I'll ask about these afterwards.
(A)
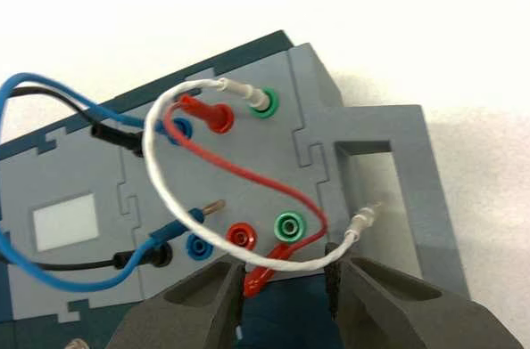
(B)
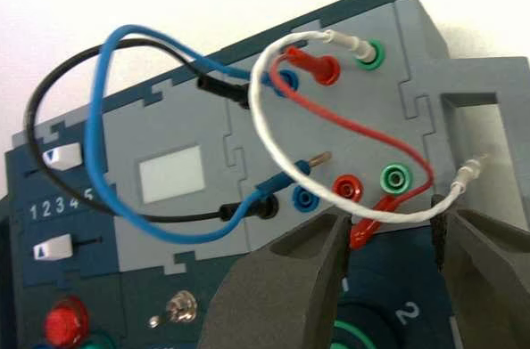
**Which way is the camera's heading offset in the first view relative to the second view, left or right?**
Right

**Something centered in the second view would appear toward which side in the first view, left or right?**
Left

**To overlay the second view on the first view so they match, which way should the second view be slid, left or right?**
Left

